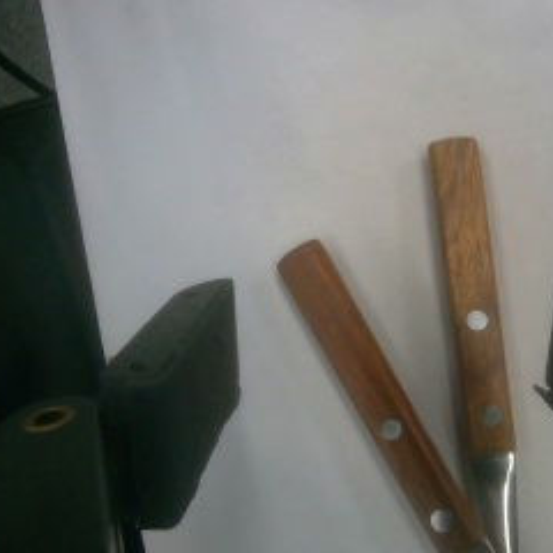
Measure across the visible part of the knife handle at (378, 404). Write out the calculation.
Physical span ~ 1.3 cm
Endpoints: (363, 413), (401, 392)
Apparent span = sqrt((401 - 363)**2 + (413 - 392)**2) = 43 px
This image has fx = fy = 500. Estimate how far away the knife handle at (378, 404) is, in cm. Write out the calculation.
Depth = focal length * physical span / apparent span = 500 * 1.3 / 43 = 15.1 cm
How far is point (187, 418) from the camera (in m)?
0.075
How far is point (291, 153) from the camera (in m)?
0.177
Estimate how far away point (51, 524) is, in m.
0.049
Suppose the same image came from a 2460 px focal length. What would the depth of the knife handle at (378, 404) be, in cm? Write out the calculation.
Depth = focal length * physical span / apparent span = 2460 * 1.3 / 43 = 74.4 cm
